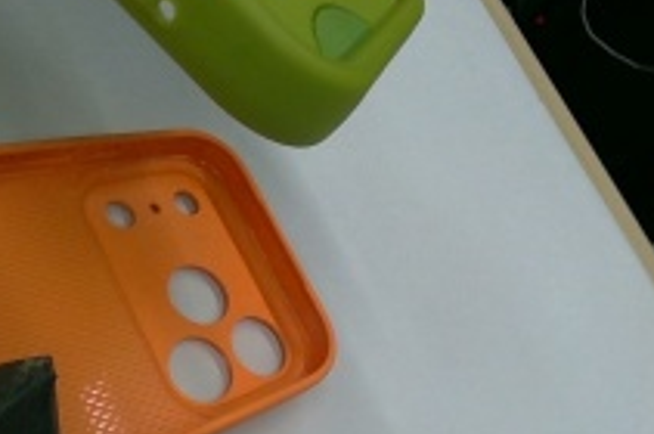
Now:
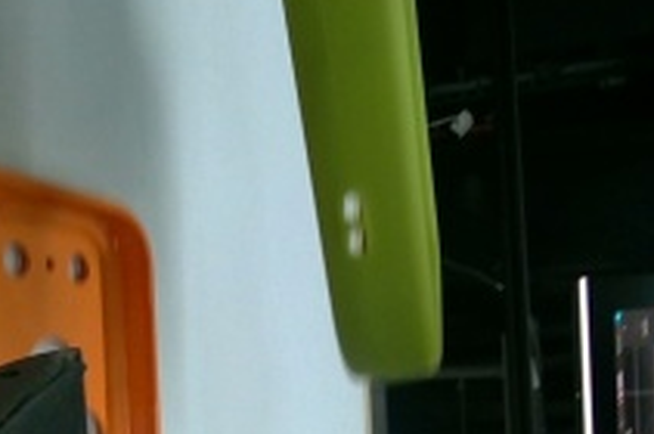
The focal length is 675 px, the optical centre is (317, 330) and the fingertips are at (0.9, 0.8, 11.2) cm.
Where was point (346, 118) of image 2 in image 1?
out of view
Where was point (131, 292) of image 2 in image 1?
[248, 209]
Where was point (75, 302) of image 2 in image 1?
[198, 232]
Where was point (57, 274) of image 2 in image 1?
[167, 214]
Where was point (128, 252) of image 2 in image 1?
[228, 176]
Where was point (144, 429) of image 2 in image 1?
[312, 322]
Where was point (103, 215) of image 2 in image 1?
[186, 150]
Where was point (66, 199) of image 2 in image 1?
[141, 148]
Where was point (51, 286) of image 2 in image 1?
[166, 226]
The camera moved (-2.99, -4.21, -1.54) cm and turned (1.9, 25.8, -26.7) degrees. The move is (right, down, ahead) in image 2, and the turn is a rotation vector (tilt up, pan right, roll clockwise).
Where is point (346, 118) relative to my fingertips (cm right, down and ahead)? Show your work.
Same point in image 1: out of view, so can't triangulate
Estimated depth ≈ 8.6 cm
Right of the camera = (x - centre x) · depth / focal length = (346 - 317) · 8.6 / 675 = 0.4 cm
Down from the camera = (y - centre y) · depth / focal length = (118 - 330) · 8.6 / 675 = -2.7 cm
From the fingertips = (right, down, depth) - fingertips = (0.4, -2.7, 8.6) - (0.9, 0.8, 11.2) = (-0.5, -3.5, -2.6) cm
If I closed now, would that point be between the fingertips? no
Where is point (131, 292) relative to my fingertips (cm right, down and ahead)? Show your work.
Same point in image 1: (248, 209)
Lens distortion: small
With the camera's turn undone = (248, 209) rotated by (-1.9, -25.8, 26.7) degrees = (-13, 119)
Parallax in y = 119 - 292 = -173 px
Pixels from centre = 119 - 330 = -211 px
Depth = (focal length · move down - pixels from centre · move ahead) / parallax = (675 · (-4.21) - (-211) · (-1.54)) / (-173) = (-2841.75 - 324.94) / (-173) = -3166.69 / (-173) = 18.3 cm
Right of the camera = (x - centre x) · depth / focal length = (131 - 317) · 18.3 / 675 = -5.0 cm
Down from the camera = (y - centre y) · depth / focal length = (292 - 330) · 18.3 / 675 = -1.0 cm
From the fingertips = (right, down, depth) - fingertips = (-5.0, -1.0, 18.3) - (0.9, 0.8, 11.2) = (-5.9, -1.8, 7.1) cm
If I closed now, would that point be between the fingertips? no
